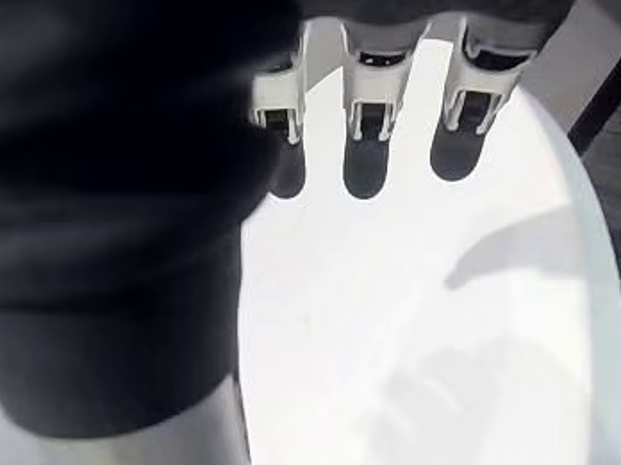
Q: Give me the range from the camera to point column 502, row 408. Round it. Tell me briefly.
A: Seen from the camera, point column 502, row 408 lies at a depth of 0.17 m.
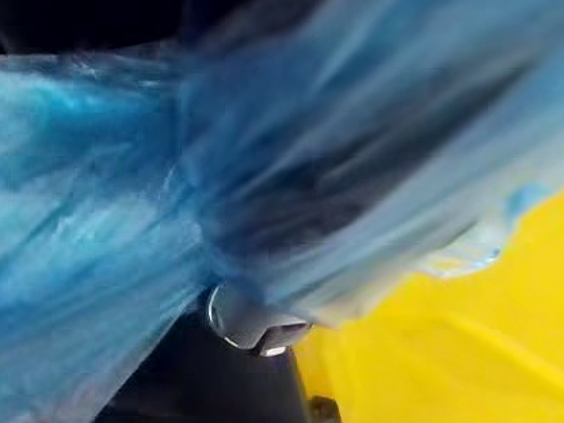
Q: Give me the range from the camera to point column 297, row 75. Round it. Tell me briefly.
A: Seen from the camera, point column 297, row 75 lies at a depth of 0.08 m.
